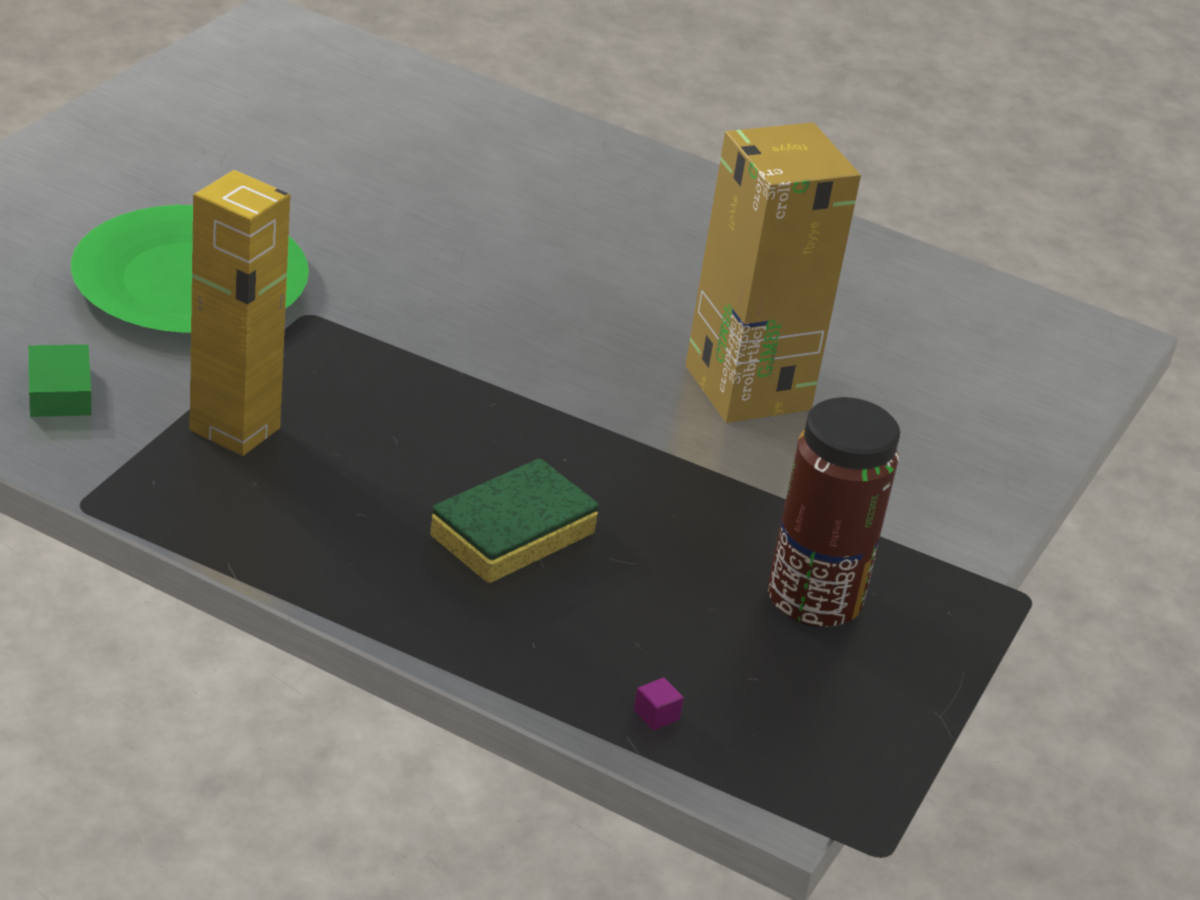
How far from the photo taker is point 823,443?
4.516 ft

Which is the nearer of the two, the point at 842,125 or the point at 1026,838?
the point at 1026,838

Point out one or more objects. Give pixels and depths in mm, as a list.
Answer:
- jar (834, 511): 1394 mm
- sponge (514, 520): 1465 mm

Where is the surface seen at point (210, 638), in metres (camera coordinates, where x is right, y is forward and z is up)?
(-0.436, 2.632, -0.211)

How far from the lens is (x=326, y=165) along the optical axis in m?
1.831

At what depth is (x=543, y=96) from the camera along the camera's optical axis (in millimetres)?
3731

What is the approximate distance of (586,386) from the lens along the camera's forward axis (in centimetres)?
163.4

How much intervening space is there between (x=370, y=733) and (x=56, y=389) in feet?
3.533

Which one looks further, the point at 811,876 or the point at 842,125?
the point at 842,125

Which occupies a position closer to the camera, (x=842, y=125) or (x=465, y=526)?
(x=465, y=526)

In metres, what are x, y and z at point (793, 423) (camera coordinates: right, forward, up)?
(0.134, 1.628, 0.018)

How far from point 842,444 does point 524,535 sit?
21.3cm

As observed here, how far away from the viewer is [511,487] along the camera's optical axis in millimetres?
1491

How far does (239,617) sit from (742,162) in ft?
1.442

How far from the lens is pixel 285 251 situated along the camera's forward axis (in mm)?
1468

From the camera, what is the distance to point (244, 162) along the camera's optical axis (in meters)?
1.820

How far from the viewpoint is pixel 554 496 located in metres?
1.489

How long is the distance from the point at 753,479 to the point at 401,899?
3.107ft
